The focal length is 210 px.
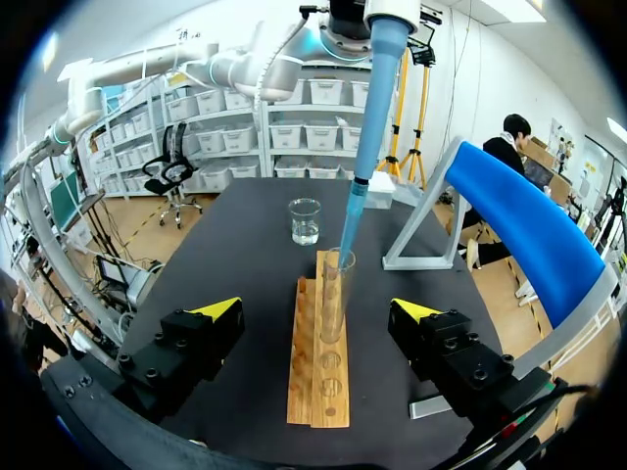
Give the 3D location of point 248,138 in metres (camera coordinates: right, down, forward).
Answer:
(-0.634, -0.828, 1.700)

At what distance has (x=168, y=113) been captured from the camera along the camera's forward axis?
1569 mm

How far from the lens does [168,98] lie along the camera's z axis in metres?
1.704

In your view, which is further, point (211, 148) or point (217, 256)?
point (211, 148)

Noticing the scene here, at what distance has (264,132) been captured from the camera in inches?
66.86

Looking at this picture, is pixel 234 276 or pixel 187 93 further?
pixel 187 93

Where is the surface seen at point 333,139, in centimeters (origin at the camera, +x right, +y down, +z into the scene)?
(13.9, -77.1, 167.3)

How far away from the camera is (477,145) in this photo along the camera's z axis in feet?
6.372

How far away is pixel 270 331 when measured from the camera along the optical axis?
0.935ft

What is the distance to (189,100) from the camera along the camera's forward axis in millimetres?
1460

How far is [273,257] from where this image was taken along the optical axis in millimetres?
417

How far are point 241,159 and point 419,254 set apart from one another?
2.171m

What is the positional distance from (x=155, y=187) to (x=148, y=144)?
0.901 meters

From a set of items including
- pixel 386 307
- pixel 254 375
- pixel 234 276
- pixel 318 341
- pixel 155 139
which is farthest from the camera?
pixel 155 139

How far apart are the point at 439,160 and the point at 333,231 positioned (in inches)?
93.78

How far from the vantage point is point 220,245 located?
43.8 cm

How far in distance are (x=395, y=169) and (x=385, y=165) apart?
141mm

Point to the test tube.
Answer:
(333,294)
